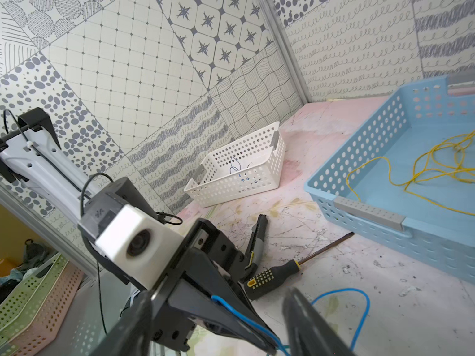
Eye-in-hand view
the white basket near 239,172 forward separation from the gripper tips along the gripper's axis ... 41.5 centimetres
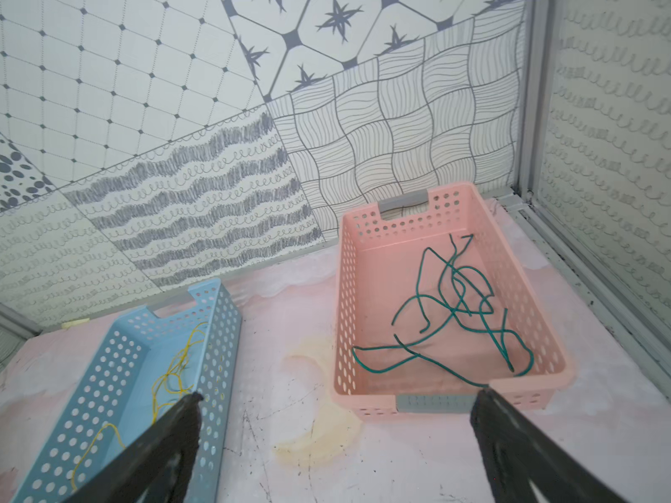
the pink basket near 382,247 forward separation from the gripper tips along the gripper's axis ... 38.8 centimetres
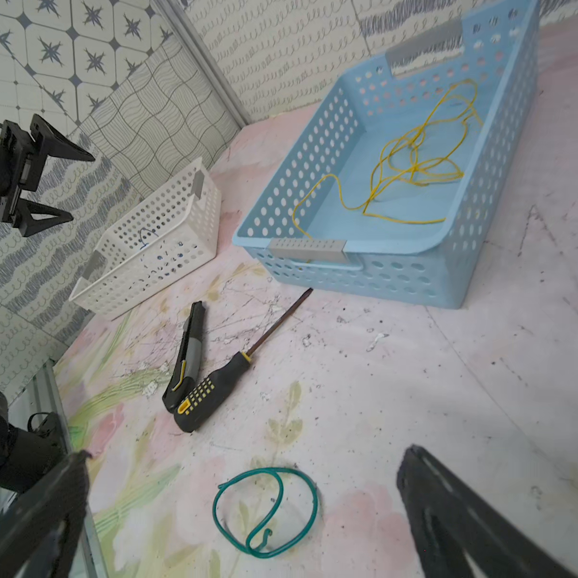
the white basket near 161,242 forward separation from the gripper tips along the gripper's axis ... 40.5 centimetres
